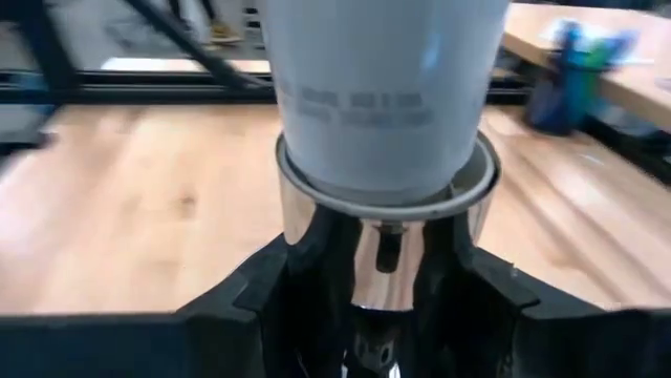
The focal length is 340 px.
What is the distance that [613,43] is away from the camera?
430 mm

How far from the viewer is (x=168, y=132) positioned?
40.9 centimetres

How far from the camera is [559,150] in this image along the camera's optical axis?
44.9 cm

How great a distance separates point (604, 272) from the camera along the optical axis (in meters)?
0.29

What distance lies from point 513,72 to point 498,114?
6.02 inches

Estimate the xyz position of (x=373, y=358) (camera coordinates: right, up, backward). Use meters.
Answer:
(0.009, -0.037, -0.073)

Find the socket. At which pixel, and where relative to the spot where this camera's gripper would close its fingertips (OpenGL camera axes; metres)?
(383, 252), offset (-0.001, 0.007, 0.048)

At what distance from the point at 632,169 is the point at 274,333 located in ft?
1.75

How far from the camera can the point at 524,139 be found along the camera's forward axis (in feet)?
1.54

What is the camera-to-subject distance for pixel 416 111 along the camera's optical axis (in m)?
0.05

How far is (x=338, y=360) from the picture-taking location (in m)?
0.07

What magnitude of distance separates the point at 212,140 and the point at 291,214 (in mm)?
369

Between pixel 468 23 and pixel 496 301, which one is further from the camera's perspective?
pixel 496 301

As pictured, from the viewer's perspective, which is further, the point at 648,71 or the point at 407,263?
the point at 648,71

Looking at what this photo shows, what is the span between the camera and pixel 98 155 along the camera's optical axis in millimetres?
362

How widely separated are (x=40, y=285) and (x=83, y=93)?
0.31 meters

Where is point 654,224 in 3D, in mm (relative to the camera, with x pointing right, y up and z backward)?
(330, -38, -343)

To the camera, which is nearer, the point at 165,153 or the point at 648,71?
the point at 165,153
